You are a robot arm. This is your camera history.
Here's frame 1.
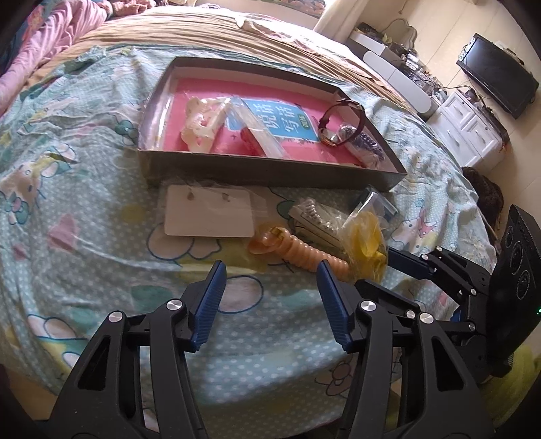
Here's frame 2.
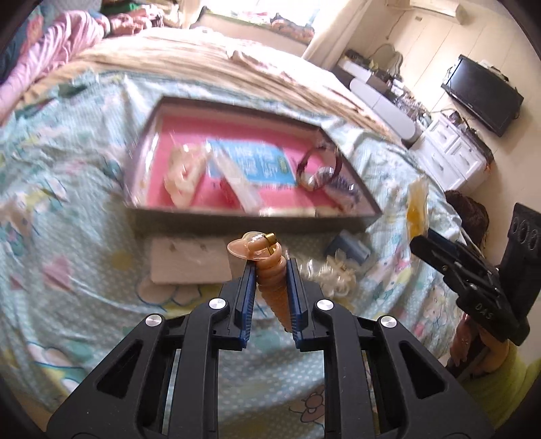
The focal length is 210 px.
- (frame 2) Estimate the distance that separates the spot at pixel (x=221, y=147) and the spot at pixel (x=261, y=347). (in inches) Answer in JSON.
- {"value_in": 9.5}
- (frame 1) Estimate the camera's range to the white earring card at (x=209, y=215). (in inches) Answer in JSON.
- {"value_in": 5.6}
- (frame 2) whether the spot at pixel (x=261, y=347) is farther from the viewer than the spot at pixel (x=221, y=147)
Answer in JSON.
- {"value": false}
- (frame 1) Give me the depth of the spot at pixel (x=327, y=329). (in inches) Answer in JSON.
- {"value_in": 5.2}
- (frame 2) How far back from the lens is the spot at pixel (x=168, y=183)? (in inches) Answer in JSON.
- {"value_in": 6.9}
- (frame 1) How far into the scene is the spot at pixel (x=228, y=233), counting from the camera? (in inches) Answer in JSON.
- {"value_in": 5.6}
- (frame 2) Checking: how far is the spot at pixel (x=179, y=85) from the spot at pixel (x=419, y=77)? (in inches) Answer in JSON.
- {"value_in": 93.2}
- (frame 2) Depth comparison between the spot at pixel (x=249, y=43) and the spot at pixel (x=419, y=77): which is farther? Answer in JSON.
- {"value": "spot at pixel (x=419, y=77)"}
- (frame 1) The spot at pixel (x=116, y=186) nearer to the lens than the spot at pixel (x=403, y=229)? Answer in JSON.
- {"value": true}
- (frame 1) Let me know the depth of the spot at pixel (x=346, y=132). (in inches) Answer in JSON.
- {"value_in": 9.9}
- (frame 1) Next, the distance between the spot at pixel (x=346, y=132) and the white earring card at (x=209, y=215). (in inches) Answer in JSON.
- {"value_in": 8.4}
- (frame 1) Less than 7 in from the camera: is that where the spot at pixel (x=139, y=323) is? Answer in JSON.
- {"value": true}
